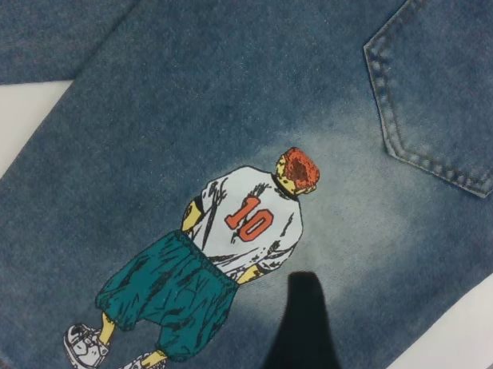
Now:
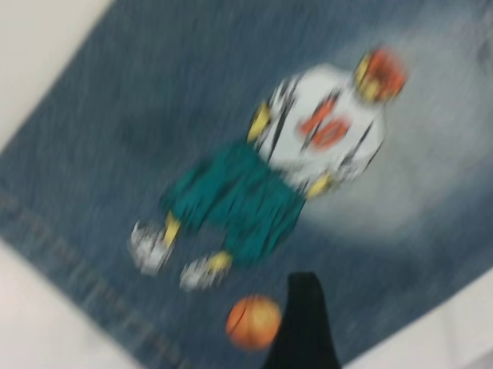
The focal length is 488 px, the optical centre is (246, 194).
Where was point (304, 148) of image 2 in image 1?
[233, 239]
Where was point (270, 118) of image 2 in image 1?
[202, 211]
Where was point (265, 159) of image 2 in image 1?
[199, 248]
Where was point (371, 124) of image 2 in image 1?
[291, 216]
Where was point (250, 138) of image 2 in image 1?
[185, 228]
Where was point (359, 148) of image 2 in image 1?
[282, 237]
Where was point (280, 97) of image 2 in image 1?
[211, 193]
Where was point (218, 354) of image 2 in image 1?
out of view
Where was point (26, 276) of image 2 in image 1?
out of view
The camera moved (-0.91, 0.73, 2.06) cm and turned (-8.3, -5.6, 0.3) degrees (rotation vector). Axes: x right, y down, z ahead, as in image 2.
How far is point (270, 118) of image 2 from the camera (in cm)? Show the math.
Same point in image 1: (202, 211)
Lens distortion: small
Without the rotation = (202, 211) rotated by (8.3, 5.6, -0.3) degrees = (250, 140)
Parallax in y = 140 - 118 = 22 px
Pixels from centre = 140 - 194 = -54 px
Depth = (focal length × move down - pixels from centre × move ahead) / parallax = (488 × 0.73 - (-54) × 2.06) / 22 = (356.24 - (-111.24)) / 22 = 467.48 / 22 = 21.2 cm
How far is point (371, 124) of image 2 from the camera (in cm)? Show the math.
Same point in image 1: (291, 216)
Lens distortion: small
Without the rotation = (291, 216) rotated by (8.3, 5.6, -0.3) degrees = (340, 145)
Parallax in x = 340 - 371 = -31 px
Pixels from centre = 340 - 246 = 94 px
Depth = (focal length × move right - pixels from centre × move ahead) / parallax = (488 × (-0.91) - 94 × 2.06) / (-31) = (-444.08 - 193.64) / (-31) = -637.72 / (-31) = 20.6 cm
